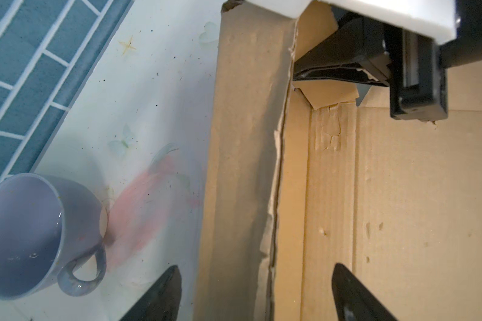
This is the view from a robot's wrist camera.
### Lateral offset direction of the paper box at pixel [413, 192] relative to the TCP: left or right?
Right.

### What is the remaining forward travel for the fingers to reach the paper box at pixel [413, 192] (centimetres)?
About 11.6 cm.

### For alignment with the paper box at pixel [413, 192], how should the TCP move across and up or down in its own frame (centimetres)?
Right: 17.4 cm, then down: 4.4 cm.

